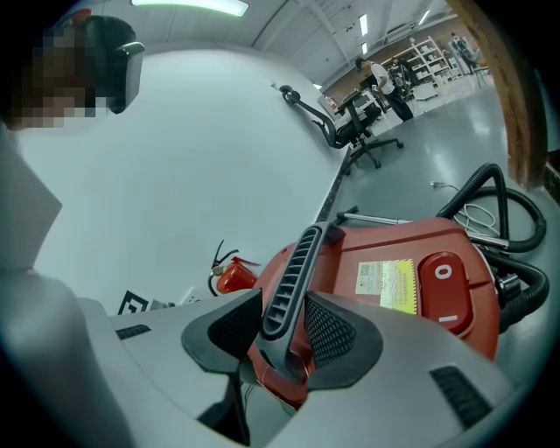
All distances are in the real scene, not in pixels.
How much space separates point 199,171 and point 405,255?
707 millimetres

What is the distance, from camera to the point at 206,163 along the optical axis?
0.55 m

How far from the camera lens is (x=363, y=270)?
0.11 metres

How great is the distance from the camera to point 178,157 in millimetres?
471

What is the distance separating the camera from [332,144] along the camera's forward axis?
1.16m

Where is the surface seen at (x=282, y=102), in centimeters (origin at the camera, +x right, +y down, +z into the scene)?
(-1.1, -120.3, 104.9)

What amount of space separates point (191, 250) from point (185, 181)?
0.30 metres

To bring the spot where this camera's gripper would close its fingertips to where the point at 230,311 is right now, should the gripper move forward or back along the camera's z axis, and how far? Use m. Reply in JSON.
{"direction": "back", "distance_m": 0.042}

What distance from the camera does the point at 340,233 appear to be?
0.14 metres

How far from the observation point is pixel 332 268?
0.13 meters

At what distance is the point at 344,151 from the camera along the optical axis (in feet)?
5.39

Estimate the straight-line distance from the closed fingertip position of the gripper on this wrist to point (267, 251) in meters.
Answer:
0.56

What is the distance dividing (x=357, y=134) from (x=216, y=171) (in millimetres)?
1262

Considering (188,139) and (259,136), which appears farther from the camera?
(259,136)

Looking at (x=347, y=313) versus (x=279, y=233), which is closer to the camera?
(x=347, y=313)

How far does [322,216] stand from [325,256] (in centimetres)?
85.2

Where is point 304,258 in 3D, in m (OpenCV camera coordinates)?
(0.019, 0.030, 0.111)

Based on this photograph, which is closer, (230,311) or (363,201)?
(230,311)

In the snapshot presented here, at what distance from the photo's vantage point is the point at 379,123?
1.58 meters

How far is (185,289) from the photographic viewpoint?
40.7 cm

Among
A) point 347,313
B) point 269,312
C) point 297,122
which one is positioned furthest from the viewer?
point 297,122

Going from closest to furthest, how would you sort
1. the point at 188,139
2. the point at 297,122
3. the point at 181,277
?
the point at 181,277 → the point at 188,139 → the point at 297,122

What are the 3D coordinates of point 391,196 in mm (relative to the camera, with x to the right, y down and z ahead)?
(662, -166, 670)

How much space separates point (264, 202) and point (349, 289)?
647 mm

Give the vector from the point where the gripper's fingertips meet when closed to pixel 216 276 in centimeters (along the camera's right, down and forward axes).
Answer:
(-22.2, 12.8, 30.4)

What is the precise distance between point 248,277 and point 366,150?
1.49m

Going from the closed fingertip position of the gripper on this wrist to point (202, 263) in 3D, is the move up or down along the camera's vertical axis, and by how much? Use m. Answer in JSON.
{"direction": "down", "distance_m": 0.108}
